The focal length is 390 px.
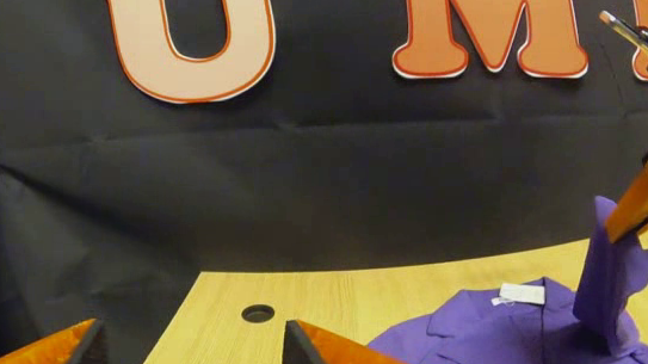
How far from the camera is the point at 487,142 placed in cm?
66.6

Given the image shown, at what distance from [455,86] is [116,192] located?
681 millimetres

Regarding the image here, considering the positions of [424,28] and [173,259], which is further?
[173,259]

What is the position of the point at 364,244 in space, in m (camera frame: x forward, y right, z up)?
(0.754, 0.085, -0.138)

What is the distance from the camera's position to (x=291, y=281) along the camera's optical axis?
748mm

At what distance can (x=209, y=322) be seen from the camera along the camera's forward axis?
602 millimetres

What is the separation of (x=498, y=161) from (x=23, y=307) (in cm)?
109.7

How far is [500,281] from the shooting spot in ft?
2.270

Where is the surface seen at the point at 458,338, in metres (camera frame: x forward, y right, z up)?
(0.532, 0.232, -0.269)

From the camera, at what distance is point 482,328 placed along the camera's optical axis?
1.789ft

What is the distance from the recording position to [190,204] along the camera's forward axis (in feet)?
2.296

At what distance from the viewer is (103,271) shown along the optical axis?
2.445ft

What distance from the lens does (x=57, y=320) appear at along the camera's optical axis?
702 mm

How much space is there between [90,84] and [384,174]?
59.1 cm

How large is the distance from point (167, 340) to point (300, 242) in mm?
329

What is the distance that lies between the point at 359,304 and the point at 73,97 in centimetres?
71.2

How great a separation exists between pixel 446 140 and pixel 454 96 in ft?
0.290

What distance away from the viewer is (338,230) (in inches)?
29.03

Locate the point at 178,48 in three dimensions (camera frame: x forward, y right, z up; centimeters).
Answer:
(58.9, -24.0, 26.6)

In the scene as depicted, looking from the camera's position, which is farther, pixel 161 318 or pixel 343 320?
pixel 161 318

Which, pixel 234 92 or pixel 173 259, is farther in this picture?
pixel 173 259
